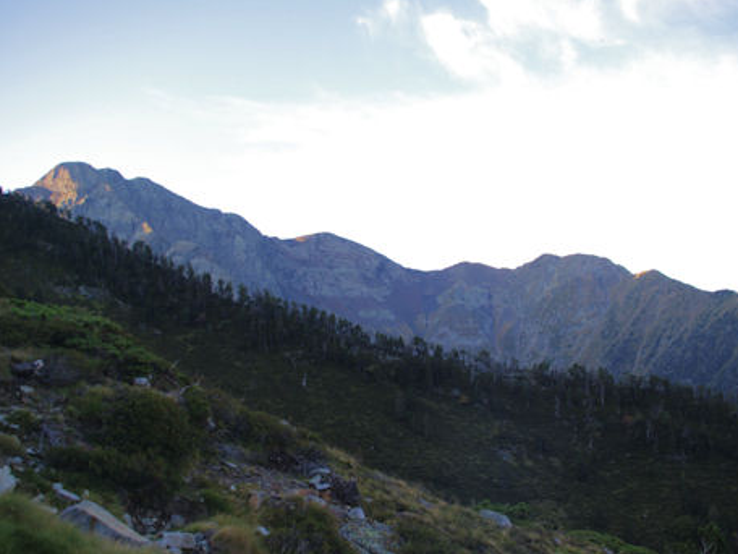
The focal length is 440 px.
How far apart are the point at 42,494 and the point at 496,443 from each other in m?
61.3

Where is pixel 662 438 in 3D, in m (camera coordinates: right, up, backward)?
(44.08, -24.25, -61.76)

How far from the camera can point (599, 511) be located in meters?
43.9

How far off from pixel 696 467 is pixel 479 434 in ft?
95.0

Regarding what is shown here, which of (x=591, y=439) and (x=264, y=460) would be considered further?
(x=591, y=439)

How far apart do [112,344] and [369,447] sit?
38296 mm

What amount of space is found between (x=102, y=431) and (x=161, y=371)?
4.77m

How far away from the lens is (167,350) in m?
64.3

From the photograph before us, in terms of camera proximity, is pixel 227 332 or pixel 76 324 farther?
pixel 227 332

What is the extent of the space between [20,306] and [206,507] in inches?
458

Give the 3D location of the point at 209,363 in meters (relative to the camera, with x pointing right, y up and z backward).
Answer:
(-22.98, -12.80, -64.22)

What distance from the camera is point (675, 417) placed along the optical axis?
69830 millimetres

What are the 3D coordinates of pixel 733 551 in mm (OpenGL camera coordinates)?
(34829, -26225, -38465)

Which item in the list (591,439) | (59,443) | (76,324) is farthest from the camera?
(591,439)

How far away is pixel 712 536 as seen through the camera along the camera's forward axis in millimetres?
24339

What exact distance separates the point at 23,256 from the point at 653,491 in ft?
323

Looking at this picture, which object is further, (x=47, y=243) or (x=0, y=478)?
(x=47, y=243)

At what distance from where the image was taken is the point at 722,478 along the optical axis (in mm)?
52062

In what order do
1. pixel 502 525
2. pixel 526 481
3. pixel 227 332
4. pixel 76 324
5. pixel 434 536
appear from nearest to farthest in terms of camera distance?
pixel 434 536 < pixel 76 324 < pixel 502 525 < pixel 526 481 < pixel 227 332

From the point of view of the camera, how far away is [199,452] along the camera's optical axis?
12270 mm

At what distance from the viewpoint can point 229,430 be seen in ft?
48.8

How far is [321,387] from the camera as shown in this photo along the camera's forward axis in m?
64.4

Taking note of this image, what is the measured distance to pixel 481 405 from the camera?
75.9 m
